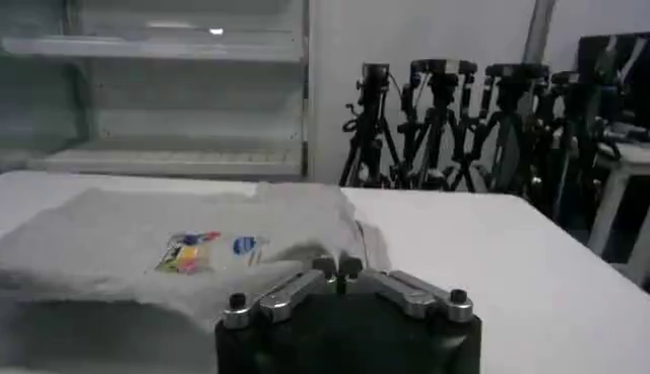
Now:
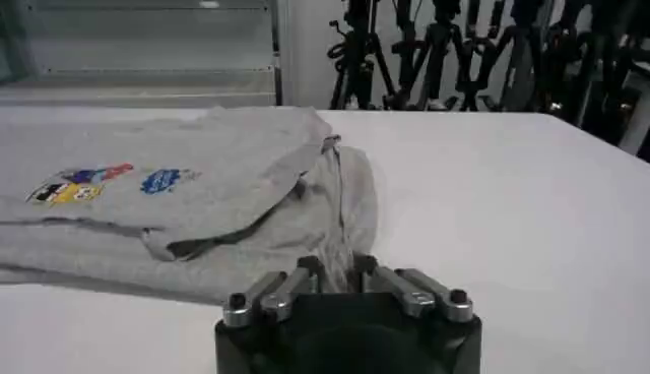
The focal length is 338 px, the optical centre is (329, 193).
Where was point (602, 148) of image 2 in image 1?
[552, 228]
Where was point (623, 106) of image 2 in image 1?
[595, 181]
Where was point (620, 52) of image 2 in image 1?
[588, 136]
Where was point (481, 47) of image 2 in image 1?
[474, 126]
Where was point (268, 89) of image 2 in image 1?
[294, 159]
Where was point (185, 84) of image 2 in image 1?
[222, 150]
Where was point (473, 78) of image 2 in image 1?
[468, 151]
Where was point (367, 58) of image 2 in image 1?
[377, 137]
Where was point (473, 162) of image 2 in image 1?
[455, 236]
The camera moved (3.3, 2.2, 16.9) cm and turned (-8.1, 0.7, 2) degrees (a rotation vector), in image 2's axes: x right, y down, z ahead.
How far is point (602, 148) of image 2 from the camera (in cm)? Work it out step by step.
Same point in image 1: (552, 228)
Lens distortion: small
With the camera's turn undone = (552, 228) rotated by (8.1, -0.7, -2) degrees = (546, 172)
Shift in x = 546 - 602 = -56 px
Pixels from centre = 546 - 329 = 217 px
Depth = (focal length * move right - pixels from centre * move ahead) / shift = (338 * 3.3 - 217 * 16.9) / (-56) = (1115.4 - 3667.3) / (-56) = -2551.9 / (-56) = 45.6 cm
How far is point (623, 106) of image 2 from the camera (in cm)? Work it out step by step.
Same point in image 1: (595, 181)
Lens distortion: small
With the camera's turn undone = (595, 181) rotated by (8.1, -0.7, -2) degrees = (591, 124)
Shift in x = 591 - 623 = -32 px
Pixels from centre = 591 - 329 = 262 px
Depth = (focal length * move right - pixels from centre * move ahead) / shift = (338 * 3.3 - 262 * 16.9) / (-32) = (1115.4 - 4427.8) / (-32) = -3312.4 / (-32) = 103.5 cm
